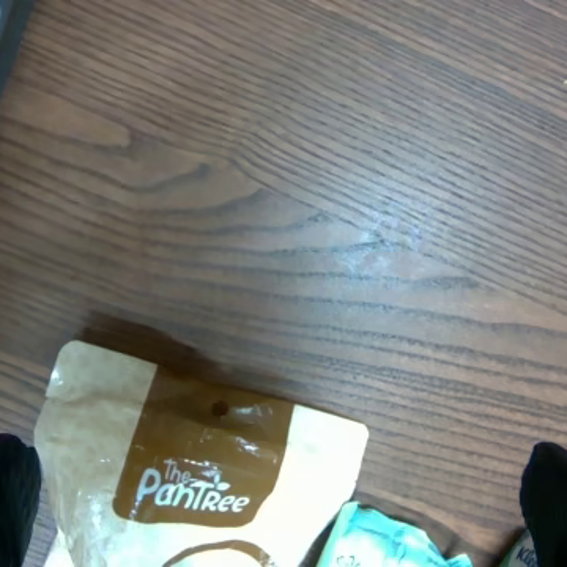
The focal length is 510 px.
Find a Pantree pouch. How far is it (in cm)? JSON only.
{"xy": [200, 471], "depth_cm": 22.8}
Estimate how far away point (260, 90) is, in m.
0.244
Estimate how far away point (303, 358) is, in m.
0.259
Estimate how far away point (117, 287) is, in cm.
24.9
